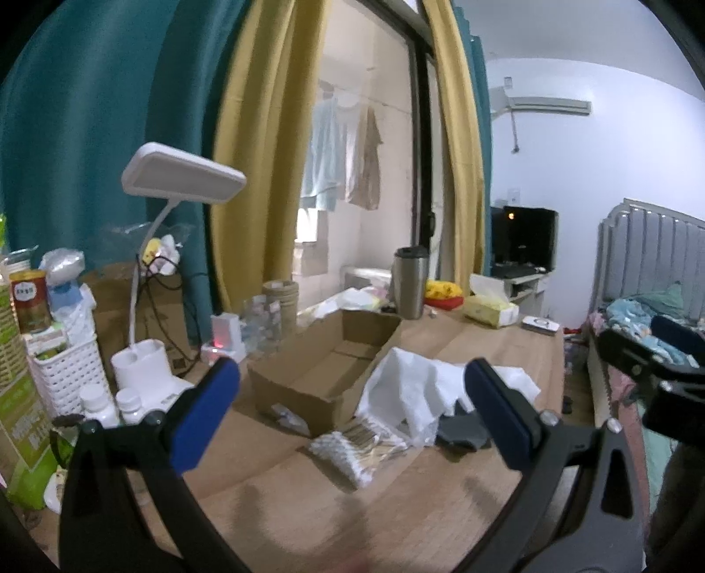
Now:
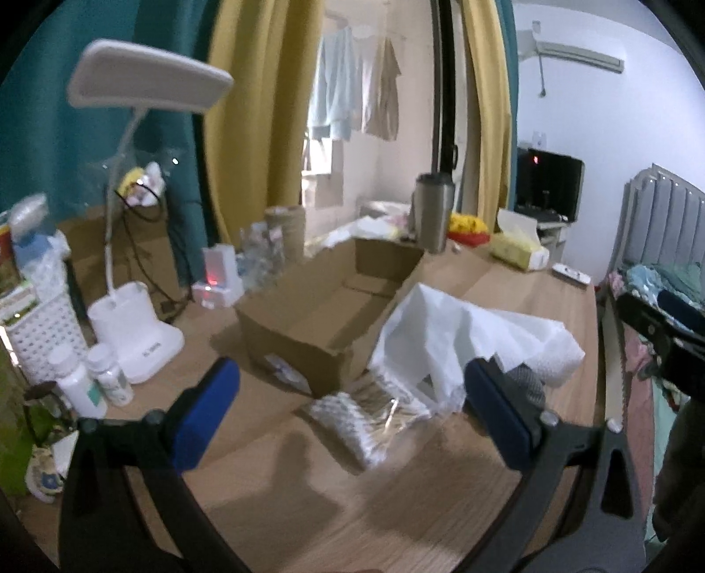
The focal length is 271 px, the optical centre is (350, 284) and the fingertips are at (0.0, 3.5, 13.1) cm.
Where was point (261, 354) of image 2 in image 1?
[268, 404]
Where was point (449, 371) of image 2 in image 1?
[420, 413]
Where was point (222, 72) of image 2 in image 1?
[238, 173]
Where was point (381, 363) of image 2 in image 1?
[366, 410]
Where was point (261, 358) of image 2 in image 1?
[268, 407]
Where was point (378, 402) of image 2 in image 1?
[364, 437]
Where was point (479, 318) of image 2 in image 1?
[444, 371]
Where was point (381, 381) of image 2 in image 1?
[366, 422]
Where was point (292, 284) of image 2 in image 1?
[291, 350]
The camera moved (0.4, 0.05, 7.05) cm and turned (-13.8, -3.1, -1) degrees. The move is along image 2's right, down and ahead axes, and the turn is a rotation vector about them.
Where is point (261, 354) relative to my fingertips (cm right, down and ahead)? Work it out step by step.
Match in image 1: (268, 404)
Lens distortion: too large to triangulate
Depth by eye ~ 23.8 cm
Right of the camera ~ -8.4 cm
Down from the camera ~ 6.5 cm
Offset = (right, down, depth) - fingertips = (-8.4, 6.5, 23.8) - (0.0, 3.5, 13.1) = (-8.4, 3.0, 10.7) cm
Would the fingertips close on that exact spot? no
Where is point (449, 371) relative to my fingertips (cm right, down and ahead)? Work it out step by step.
Match in image 1: (420, 413)
Lens distortion: too large to triangulate
Depth by eye ~ 21.5 cm
Right of the camera ~ 8.6 cm
Down from the camera ~ 7.6 cm
Offset = (right, down, depth) - fingertips = (8.6, 7.6, 21.5) - (0.0, 3.5, 13.1) = (8.6, 4.1, 8.4) cm
Would the fingertips close on that exact spot? no
